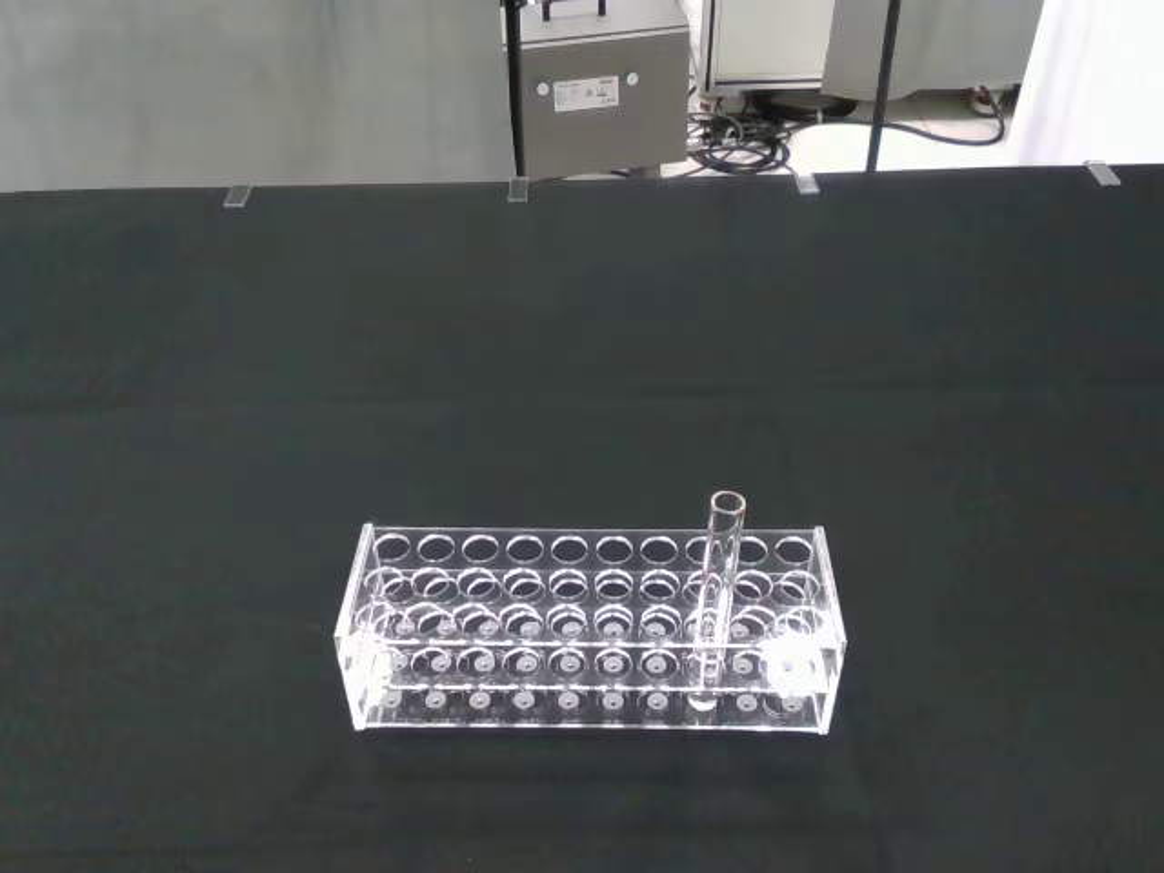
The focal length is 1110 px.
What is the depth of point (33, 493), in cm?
73.4
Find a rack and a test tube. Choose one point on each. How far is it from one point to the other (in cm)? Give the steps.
Rack: pixel (593, 628), depth ≈ 56.5 cm
Test tube: pixel (721, 582), depth ≈ 53.9 cm
Offset in the image plane ≈ 6.7 cm
Depth offset = 56.5 − 53.9 = 2.6 cm
Straight-line distance = √(offset in the image plane² + depth offset²) = √(6.7² + 2.6²) = 7.2 cm
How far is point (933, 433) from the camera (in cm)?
77.6
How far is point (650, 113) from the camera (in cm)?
242.1
